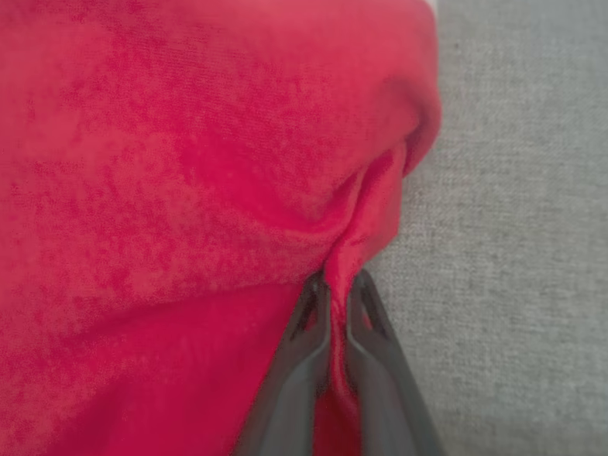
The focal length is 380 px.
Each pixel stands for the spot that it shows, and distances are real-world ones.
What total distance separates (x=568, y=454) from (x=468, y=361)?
0.03 m

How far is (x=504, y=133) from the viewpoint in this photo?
10.1 centimetres

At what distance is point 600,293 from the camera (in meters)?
0.09

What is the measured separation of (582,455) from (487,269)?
0.05m

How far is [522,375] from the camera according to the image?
0.296ft

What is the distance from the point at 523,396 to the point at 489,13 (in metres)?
0.11

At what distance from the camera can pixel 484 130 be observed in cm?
10.2

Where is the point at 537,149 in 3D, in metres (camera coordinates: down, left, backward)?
(-0.021, -0.063, -0.099)

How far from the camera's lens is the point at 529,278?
0.308ft

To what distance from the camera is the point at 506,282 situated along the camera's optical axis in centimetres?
9.4

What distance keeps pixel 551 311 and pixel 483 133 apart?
0.162 ft

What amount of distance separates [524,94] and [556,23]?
1.06 inches

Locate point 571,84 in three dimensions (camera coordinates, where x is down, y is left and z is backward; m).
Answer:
(-0.040, -0.075, -0.101)

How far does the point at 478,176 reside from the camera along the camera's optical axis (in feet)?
0.33

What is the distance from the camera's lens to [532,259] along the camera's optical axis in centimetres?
9.4

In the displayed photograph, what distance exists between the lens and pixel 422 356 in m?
0.09

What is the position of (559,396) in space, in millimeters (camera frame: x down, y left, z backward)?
(41, -61, -88)

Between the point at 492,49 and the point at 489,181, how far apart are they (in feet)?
0.13
